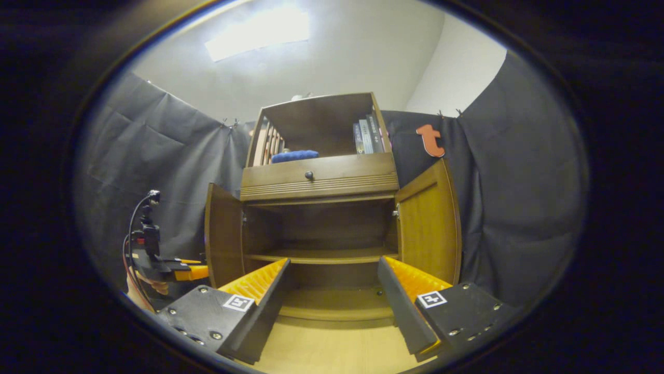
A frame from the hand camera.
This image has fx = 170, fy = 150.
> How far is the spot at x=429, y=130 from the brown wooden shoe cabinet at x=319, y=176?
96.2 centimeters
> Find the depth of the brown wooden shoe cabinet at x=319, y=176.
50.1 centimeters
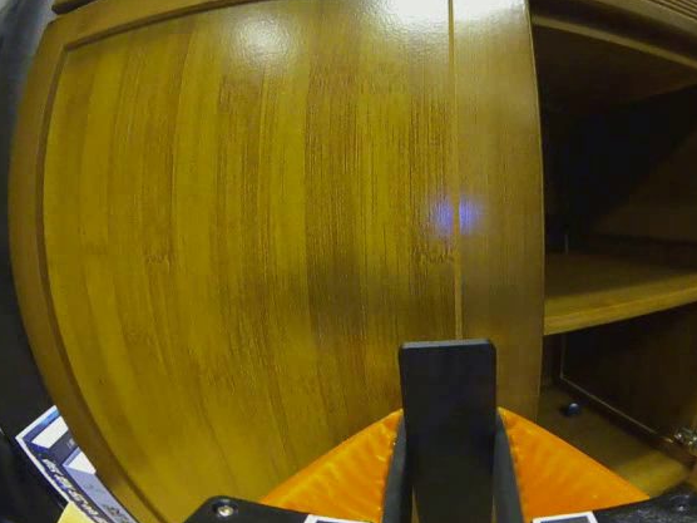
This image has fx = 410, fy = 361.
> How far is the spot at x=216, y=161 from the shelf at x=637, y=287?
30.3 centimeters
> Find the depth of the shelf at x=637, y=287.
25.2 centimeters
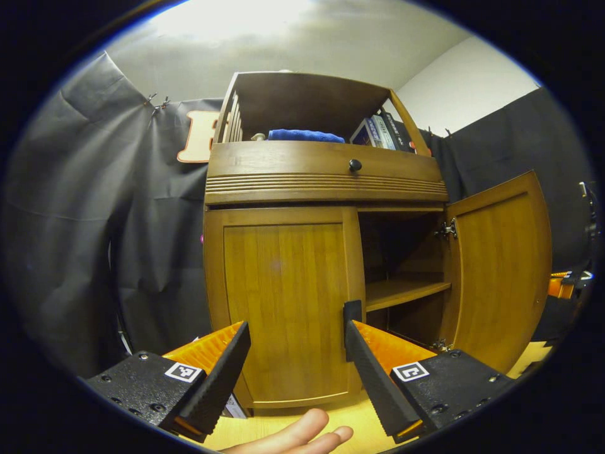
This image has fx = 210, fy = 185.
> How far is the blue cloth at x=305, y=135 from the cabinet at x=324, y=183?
15.0 centimeters
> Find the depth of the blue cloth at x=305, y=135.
39.6 centimeters
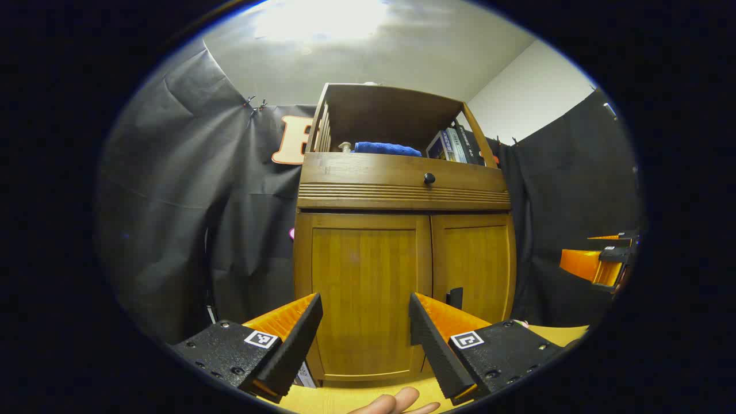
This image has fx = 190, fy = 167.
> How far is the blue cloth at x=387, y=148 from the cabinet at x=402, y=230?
22.9 centimeters
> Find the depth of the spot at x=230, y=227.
53.0 centimeters
